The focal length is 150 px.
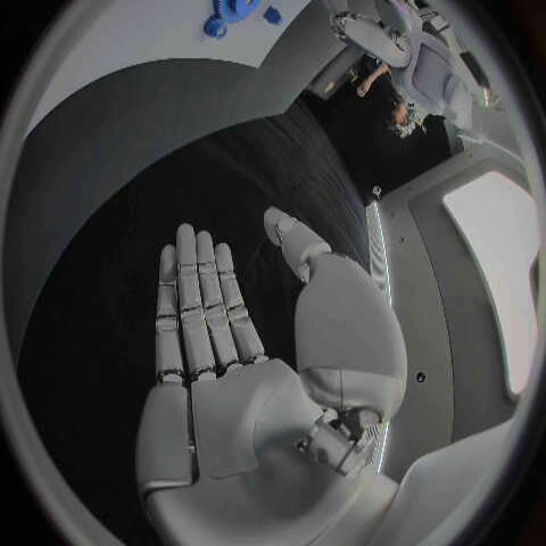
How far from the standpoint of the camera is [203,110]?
0.205 m

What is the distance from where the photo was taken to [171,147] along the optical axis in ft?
0.694

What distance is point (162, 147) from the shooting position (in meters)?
0.189

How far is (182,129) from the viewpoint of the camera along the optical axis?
200 mm

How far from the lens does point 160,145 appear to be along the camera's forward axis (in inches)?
7.20
